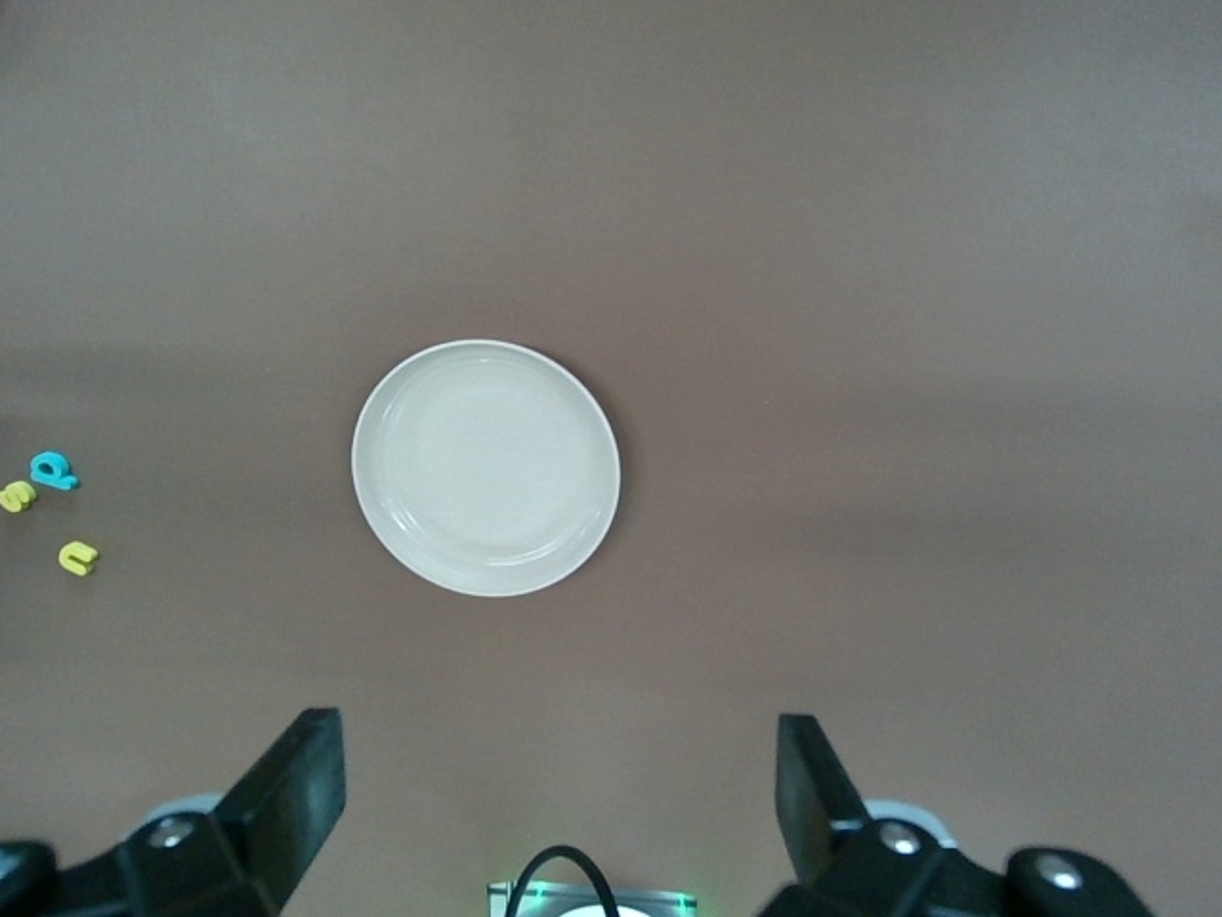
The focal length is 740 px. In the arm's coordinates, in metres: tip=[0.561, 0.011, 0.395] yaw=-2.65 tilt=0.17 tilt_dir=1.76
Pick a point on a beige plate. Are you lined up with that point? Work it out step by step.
Beige plate: at (487, 467)
Spot straight below the gripper: (622, 395)
Offset right in the image ≈ -0.103 m
Offset up in the image ≈ -0.054 m
Image right, in the arm's axes = (cos(yaw), sin(yaw)) = (cos(-2.65), sin(-2.65)) = (-0.882, -0.472)
Image up, in the arm's axes = (-sin(yaw), cos(yaw)) = (0.472, -0.882)
Move = offset right × image right + offset up × image up = -0.103 × (-0.882, -0.472) + (-0.054) × (0.472, -0.882) = (0.065, 0.096) m
Target = tip + move = (0.561, 0.011) + (0.065, 0.096) = (0.626, 0.107) m
Length of the move = √(0.065² + 0.096²) = 0.116 m
Lined up (within 0.02 m)? 0.116 ≥ 0.02, so no
